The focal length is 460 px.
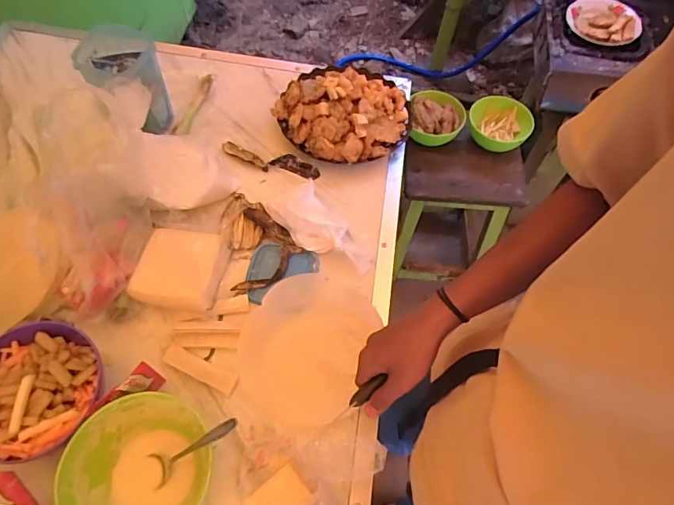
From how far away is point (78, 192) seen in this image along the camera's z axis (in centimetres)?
52.8

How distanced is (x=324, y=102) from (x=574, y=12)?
795mm

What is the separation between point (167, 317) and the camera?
0.62m

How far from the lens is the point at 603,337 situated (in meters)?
0.27

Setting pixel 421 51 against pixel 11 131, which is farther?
pixel 421 51

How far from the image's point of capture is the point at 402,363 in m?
0.45

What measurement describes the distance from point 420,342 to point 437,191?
67.4 cm

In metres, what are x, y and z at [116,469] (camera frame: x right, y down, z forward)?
(-0.248, 0.244, 0.515)

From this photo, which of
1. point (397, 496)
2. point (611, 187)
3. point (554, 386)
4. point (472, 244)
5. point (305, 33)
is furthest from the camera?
point (305, 33)

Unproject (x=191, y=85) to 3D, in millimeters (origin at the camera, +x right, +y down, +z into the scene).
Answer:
(-258, -297, 814)

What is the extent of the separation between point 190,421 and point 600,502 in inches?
16.40

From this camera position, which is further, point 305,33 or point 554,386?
point 305,33

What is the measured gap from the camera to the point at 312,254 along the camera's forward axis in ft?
2.23

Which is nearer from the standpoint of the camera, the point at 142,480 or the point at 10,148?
the point at 142,480

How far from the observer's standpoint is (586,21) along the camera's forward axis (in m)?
1.11

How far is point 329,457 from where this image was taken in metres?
0.54

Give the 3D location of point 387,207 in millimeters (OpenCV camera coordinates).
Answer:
(81, -73, 738)

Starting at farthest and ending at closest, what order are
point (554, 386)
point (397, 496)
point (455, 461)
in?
1. point (397, 496)
2. point (455, 461)
3. point (554, 386)

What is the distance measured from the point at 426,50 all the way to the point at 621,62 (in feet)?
3.17

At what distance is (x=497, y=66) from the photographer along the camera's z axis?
1774 mm

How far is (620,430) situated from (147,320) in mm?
550

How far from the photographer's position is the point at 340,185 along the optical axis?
734mm

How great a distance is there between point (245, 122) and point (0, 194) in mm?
375
